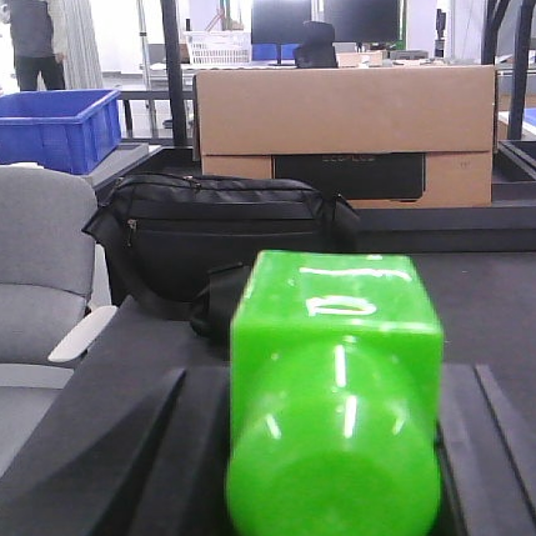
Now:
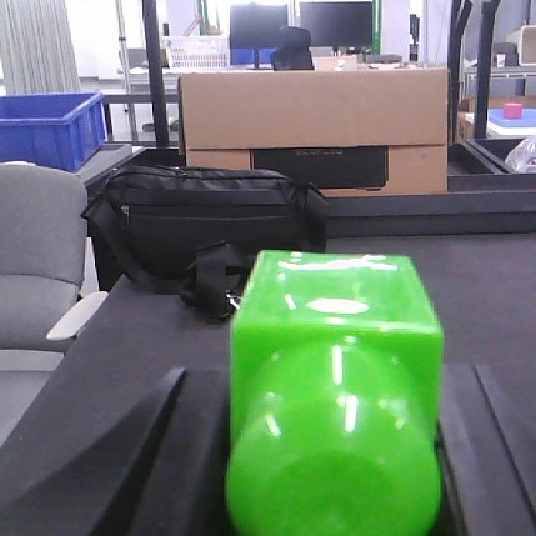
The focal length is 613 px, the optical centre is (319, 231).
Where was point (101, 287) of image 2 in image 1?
[112, 300]
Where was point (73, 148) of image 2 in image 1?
[86, 147]
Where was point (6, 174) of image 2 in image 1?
[12, 177]
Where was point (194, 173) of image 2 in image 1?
[209, 182]
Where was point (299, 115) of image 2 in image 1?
[326, 118]
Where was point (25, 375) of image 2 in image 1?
[33, 392]
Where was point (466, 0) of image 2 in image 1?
out of view
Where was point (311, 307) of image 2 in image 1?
moved
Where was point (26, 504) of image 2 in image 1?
on the gripper
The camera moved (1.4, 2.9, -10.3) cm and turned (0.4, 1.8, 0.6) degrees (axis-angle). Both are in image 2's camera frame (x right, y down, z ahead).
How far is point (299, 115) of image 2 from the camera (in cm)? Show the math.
Same point in image 1: (326, 118)
Lens distortion: small
Without the rotation = (326, 118) rotated by (-0.4, -1.8, -0.6) degrees = (306, 122)
Shift in x = 306 - 299 = 7 px, too small to triangulate
Depth by eye ≈ 102.6 cm
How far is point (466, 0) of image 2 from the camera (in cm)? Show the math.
Same point in image 1: out of view, so can't triangulate
Depth by eye ≈ 181.6 cm
